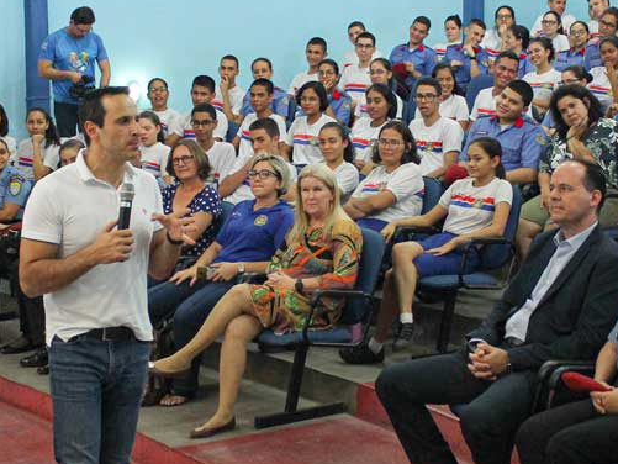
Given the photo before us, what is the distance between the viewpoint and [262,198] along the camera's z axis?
17.5 feet

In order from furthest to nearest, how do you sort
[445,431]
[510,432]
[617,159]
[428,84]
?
[428,84]
[617,159]
[445,431]
[510,432]

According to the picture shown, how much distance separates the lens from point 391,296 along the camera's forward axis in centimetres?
536

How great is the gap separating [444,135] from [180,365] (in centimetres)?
262

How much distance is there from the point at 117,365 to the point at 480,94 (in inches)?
203

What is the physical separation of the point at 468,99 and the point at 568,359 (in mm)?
5314

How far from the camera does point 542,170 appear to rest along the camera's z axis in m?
6.04

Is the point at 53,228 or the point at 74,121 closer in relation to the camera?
the point at 53,228

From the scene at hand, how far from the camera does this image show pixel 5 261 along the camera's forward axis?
6580 millimetres

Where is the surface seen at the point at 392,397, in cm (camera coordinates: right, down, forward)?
(27, 53, 385)

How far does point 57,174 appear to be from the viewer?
3052mm

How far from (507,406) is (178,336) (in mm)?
1939

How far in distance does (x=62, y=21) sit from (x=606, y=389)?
7.52 meters

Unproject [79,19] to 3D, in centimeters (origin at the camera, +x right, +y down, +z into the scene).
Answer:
(-174, -161, 916)

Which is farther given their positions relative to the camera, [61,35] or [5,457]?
[61,35]

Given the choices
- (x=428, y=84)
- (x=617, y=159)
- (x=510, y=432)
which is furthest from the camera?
(x=428, y=84)

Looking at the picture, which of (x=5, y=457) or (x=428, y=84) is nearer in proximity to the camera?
(x=5, y=457)

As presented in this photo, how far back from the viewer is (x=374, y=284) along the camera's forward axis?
4879 mm

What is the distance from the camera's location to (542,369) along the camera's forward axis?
140 inches

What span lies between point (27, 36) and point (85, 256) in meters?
7.25

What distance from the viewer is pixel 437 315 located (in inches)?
222

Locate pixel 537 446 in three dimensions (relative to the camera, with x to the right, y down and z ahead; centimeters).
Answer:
(63, 59, 334)

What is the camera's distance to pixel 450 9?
39.3ft
